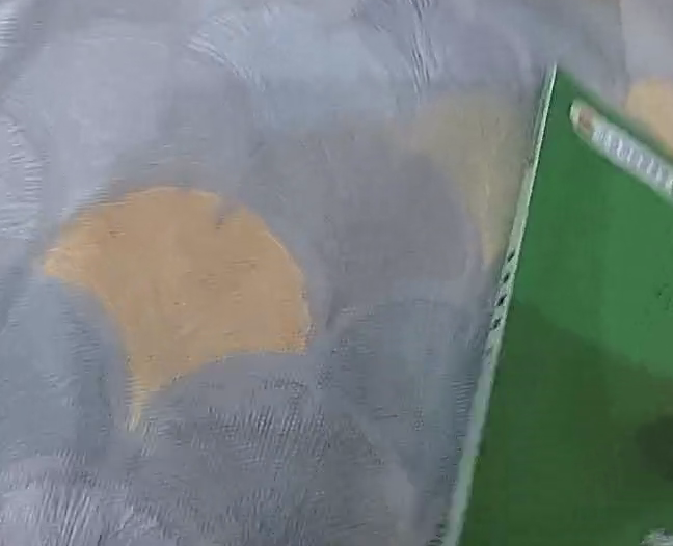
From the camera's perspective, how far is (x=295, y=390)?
0.420ft

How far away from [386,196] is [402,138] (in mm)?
18

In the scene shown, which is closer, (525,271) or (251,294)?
(251,294)

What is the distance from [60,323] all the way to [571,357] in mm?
119

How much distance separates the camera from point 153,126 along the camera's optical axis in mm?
139

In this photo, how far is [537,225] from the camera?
16.3cm

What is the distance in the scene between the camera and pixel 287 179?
145 millimetres

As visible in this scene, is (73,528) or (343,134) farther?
(343,134)

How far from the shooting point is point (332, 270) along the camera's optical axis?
0.460 feet

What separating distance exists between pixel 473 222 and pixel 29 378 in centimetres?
10.8

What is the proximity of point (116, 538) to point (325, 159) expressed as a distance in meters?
0.094

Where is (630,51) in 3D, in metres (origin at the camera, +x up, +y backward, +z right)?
(0.087, -0.211, 0.103)

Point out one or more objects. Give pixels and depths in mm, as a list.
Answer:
- grey fan-patterned cloth (57, 353): 116 mm
- green book (639, 457): 148 mm

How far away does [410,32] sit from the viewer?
173 mm

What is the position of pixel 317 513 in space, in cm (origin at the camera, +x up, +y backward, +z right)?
(-4.7, -12.0, -0.5)

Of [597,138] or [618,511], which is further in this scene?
[597,138]

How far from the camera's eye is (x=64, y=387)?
11.4 cm

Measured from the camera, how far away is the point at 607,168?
181 millimetres
